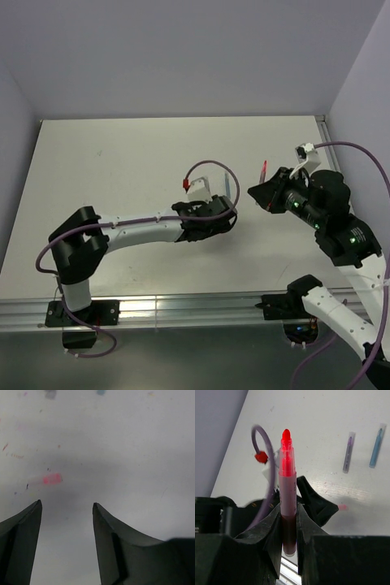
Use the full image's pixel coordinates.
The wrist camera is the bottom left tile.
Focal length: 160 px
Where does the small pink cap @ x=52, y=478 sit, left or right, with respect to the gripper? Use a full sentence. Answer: To center on the small pink cap @ x=52, y=478, the arm must translate left.
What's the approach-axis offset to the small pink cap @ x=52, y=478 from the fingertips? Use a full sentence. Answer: Looking down the gripper's axis, the fingertips are behind the small pink cap @ x=52, y=478 by 2.4 inches.
